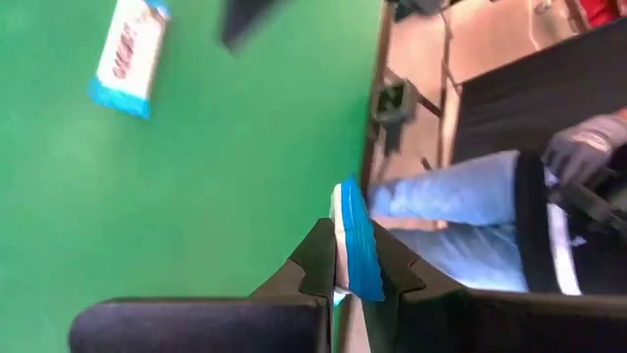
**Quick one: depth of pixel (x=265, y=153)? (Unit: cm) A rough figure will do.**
About 29 centimeters.

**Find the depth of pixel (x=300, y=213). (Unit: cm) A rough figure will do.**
About 31 centimeters.

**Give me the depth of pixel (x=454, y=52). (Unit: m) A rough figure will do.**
About 2.27 meters.

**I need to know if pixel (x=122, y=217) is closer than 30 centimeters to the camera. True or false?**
True.

